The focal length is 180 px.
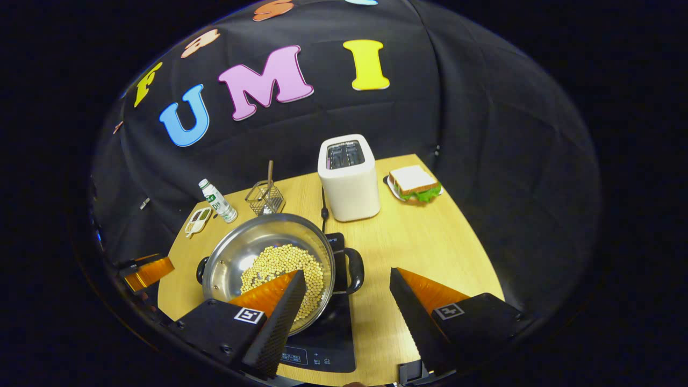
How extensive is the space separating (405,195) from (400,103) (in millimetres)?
518

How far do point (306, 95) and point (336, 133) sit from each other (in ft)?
0.77

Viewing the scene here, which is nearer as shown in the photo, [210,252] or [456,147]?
[210,252]

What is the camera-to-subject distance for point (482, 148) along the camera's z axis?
53.9 centimetres

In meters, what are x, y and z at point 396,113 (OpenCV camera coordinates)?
(0.233, -0.429, 0.658)

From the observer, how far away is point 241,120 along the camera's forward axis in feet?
1.93

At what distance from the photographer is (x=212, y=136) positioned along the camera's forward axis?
603 millimetres

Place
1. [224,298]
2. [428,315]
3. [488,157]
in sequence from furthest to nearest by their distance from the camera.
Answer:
[488,157] > [224,298] > [428,315]

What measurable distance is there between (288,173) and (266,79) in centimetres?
52.8

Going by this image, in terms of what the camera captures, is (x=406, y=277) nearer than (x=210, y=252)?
Yes

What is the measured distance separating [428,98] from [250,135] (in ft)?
2.75

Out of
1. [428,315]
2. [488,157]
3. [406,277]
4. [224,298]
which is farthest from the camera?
[488,157]

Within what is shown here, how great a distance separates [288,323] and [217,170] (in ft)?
3.11

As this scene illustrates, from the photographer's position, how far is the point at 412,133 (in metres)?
0.73

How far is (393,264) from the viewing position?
31.9 centimetres

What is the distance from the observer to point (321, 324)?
0.677ft

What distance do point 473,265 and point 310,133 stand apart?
0.77 metres

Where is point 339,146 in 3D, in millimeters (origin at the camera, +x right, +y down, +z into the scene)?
(-13, -160, 453)

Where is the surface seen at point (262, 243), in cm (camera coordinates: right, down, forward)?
(-18.6, 11.5, 34.4)

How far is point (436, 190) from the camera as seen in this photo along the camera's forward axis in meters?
0.39

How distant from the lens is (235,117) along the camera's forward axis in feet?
1.87

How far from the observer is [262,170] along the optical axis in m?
0.78

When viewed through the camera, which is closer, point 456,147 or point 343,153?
point 343,153
